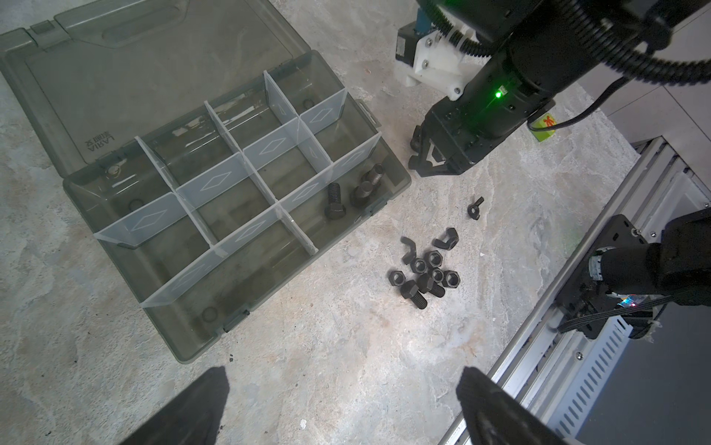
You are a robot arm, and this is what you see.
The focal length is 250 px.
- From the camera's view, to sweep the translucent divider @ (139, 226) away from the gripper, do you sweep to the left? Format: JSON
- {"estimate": "yes"}
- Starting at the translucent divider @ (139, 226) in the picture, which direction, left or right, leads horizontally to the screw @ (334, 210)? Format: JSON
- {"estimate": "right"}
